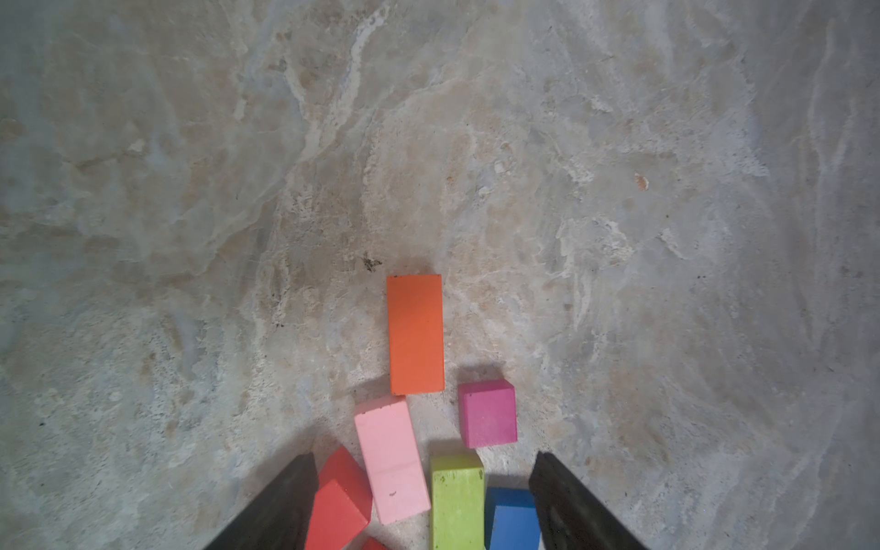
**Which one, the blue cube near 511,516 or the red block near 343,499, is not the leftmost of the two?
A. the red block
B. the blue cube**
B.

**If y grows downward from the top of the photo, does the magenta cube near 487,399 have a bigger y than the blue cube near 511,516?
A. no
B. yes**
A.

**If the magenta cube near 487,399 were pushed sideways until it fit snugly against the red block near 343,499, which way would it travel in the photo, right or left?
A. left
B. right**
A.

